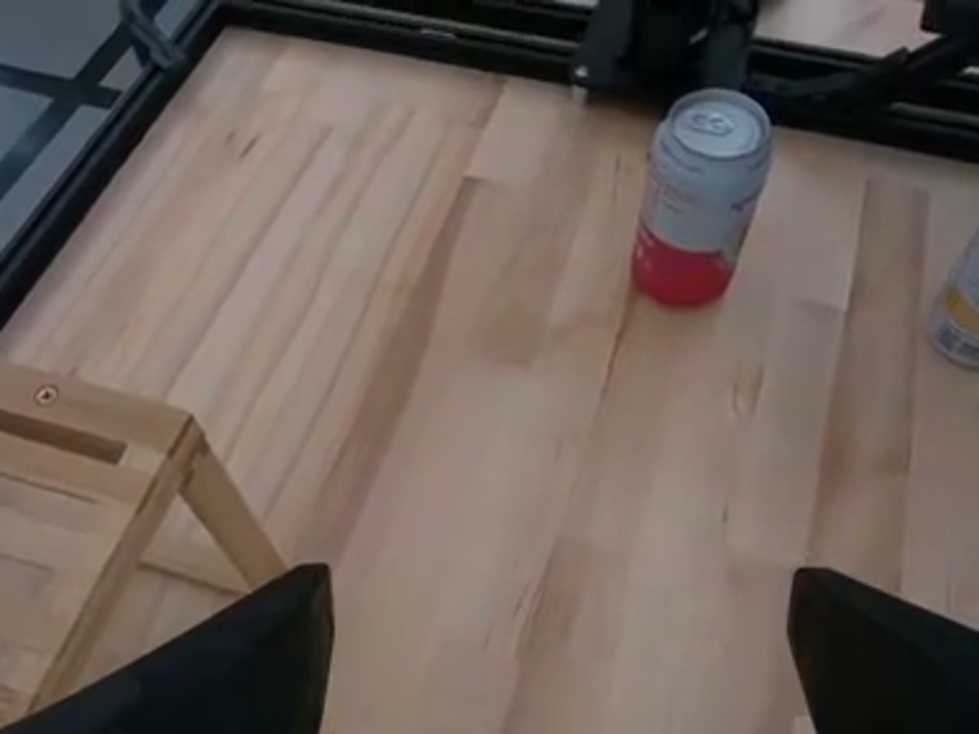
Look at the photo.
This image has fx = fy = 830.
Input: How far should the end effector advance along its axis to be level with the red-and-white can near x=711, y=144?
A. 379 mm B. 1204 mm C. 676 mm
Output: A
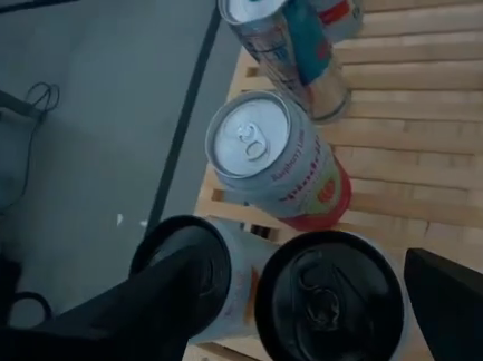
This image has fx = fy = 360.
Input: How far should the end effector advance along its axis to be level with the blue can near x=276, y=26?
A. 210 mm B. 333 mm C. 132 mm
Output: C
